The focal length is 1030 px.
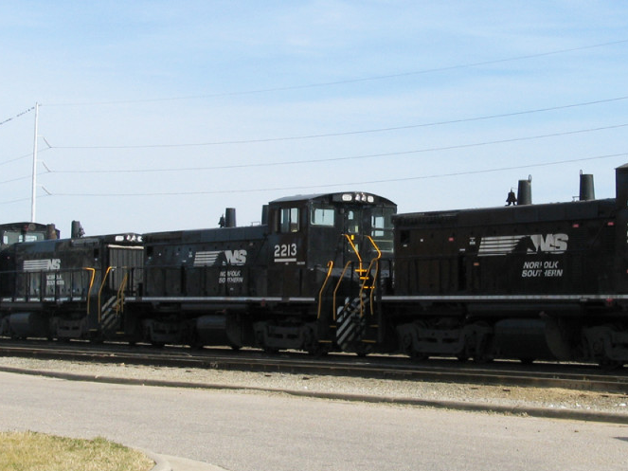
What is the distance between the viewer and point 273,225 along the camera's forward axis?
87.1 ft

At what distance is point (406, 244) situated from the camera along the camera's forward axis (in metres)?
23.7

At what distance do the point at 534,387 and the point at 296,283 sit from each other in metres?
9.73

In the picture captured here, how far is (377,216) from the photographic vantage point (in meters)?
26.4

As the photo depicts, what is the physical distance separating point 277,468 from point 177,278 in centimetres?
2084

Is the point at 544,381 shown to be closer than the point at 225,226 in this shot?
Yes

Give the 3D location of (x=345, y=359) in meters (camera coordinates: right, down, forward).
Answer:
(0.75, 2.96, 24.55)

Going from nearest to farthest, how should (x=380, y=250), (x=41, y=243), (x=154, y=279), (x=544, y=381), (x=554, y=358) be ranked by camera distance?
(x=544, y=381)
(x=554, y=358)
(x=380, y=250)
(x=154, y=279)
(x=41, y=243)

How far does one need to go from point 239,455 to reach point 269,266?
53.3 ft

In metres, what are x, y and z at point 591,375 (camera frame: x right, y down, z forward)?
(4.93, 2.49, 18.04)

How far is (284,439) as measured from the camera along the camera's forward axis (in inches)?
443

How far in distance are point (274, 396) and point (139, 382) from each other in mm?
3437

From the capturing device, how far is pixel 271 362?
866 inches

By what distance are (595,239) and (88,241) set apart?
18.8 meters

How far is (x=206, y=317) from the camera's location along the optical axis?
2845 centimetres

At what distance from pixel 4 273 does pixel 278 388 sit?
2254cm

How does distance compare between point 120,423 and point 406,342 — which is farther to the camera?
point 406,342

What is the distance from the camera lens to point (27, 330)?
3540cm

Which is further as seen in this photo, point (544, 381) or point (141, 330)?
point (141, 330)

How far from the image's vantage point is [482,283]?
2182cm

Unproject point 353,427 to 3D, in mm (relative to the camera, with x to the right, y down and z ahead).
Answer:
(469, 2256, 12080)

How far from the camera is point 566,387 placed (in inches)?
654

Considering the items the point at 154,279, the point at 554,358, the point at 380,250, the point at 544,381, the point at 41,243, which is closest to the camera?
the point at 544,381
